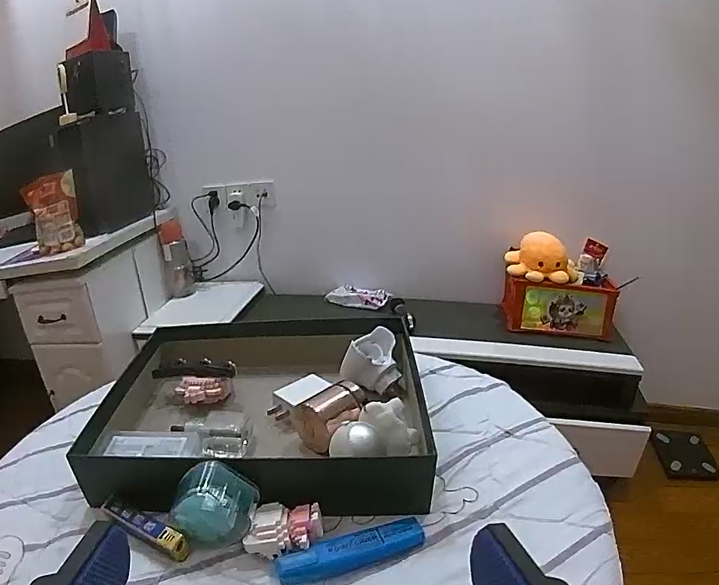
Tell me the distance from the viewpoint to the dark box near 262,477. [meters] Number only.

0.31

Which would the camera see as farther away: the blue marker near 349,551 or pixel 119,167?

pixel 119,167

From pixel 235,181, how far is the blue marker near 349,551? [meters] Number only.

1.42

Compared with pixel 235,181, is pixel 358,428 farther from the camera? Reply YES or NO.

NO

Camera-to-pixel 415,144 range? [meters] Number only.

1.42

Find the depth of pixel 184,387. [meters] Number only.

0.45

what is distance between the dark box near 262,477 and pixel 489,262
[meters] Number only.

1.31

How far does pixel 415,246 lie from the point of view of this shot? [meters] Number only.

1.53

